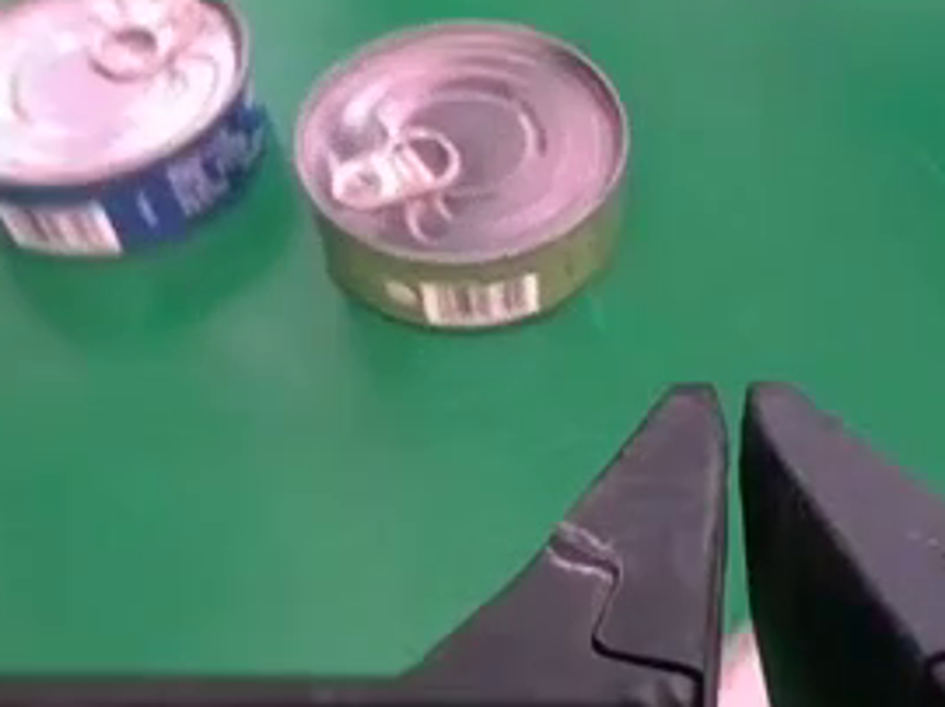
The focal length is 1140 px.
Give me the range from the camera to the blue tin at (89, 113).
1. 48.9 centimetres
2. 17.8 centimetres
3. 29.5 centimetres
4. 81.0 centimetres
3.
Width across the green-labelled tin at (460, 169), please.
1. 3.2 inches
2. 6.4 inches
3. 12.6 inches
1.
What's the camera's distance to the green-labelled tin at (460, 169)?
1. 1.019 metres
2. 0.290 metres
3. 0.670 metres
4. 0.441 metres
2.
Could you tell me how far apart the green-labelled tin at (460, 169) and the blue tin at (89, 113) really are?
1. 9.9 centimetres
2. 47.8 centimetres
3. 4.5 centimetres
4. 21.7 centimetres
1.
